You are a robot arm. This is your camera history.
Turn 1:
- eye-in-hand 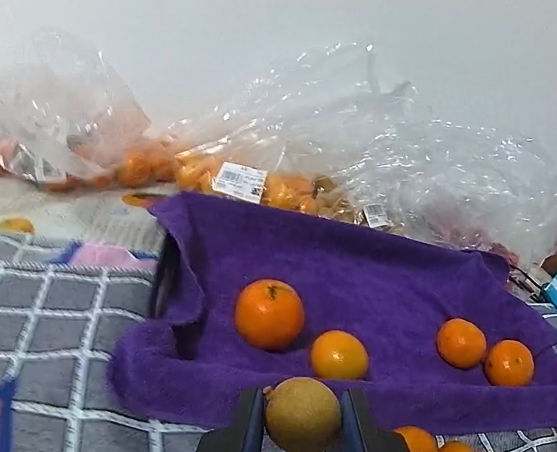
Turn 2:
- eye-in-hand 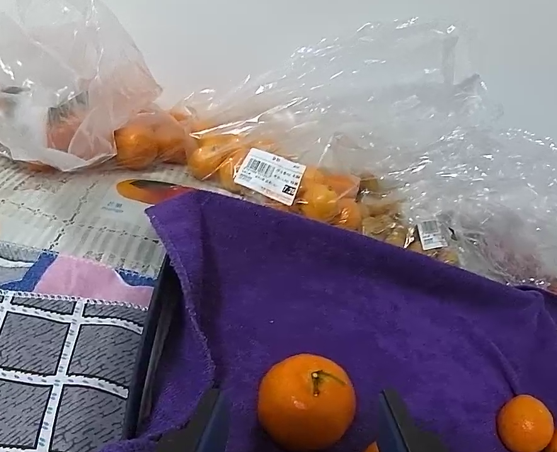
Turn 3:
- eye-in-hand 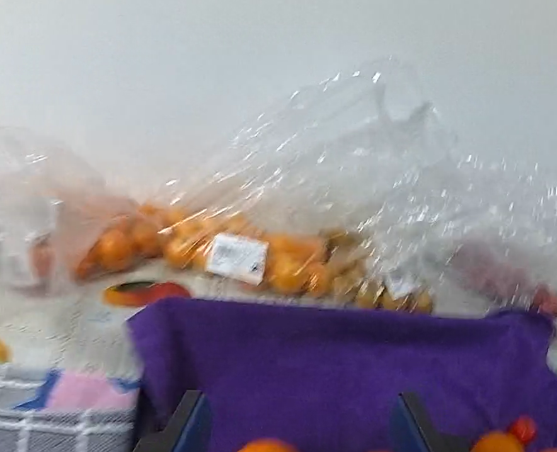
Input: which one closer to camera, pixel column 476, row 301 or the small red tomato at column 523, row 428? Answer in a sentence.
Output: Of pixel column 476, row 301 and the small red tomato at column 523, row 428, nearest the camera position is the small red tomato at column 523, row 428.
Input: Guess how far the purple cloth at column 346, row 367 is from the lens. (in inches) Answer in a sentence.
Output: The distance between the lens and the purple cloth at column 346, row 367 is 11.1 inches.
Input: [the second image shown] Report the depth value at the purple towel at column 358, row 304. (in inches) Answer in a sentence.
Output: The depth of the purple towel at column 358, row 304 is 10.2 inches.
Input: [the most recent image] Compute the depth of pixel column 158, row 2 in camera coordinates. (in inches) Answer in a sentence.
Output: From the lens, pixel column 158, row 2 is about 13.6 inches away.
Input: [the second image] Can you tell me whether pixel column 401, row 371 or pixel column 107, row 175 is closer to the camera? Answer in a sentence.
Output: Of pixel column 401, row 371 and pixel column 107, row 175, the shallower in depth is pixel column 401, row 371.
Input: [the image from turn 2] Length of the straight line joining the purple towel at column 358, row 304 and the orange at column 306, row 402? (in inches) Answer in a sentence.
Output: distance from the purple towel at column 358, row 304 to the orange at column 306, row 402 is roughly 5.1 inches
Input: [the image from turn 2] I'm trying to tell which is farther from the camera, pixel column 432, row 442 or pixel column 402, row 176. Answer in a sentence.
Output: Given pixel column 432, row 442 and pixel column 402, row 176, the farther one from the lens is pixel column 402, row 176.
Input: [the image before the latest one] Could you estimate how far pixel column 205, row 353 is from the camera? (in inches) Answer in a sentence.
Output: The distance from the camera to pixel column 205, row 353 is 6.3 inches.
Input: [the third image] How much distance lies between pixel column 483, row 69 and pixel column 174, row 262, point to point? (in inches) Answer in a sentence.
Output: Measured in 3D, the distance from pixel column 483, row 69 to pixel column 174, row 262 is 16.5 inches.
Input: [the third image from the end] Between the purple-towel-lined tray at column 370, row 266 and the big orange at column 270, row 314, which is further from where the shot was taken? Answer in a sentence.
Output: For the big orange at column 270, row 314 versus the purple-towel-lined tray at column 370, row 266, the deeper object is the purple-towel-lined tray.
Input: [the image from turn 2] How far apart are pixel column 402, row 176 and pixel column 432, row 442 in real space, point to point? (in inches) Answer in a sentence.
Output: As the crow flies, pixel column 402, row 176 to pixel column 432, row 442 is 12.2 inches.
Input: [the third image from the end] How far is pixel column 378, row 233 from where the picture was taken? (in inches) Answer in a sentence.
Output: Pixel column 378, row 233 lies at roughly 14.9 inches from the camera.
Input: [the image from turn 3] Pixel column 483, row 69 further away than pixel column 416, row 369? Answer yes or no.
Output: Yes
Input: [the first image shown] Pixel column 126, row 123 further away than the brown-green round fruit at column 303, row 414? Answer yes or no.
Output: Yes
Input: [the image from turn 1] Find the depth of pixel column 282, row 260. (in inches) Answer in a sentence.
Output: The photo places pixel column 282, row 260 at a depth of 13.4 inches.
